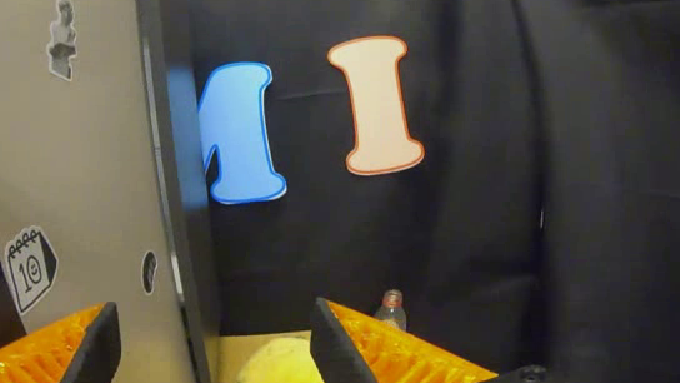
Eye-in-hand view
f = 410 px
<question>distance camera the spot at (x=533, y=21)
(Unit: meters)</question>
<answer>0.715</answer>
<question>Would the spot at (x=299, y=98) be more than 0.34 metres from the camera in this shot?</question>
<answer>yes</answer>
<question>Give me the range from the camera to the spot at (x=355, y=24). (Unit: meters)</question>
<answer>0.746</answer>
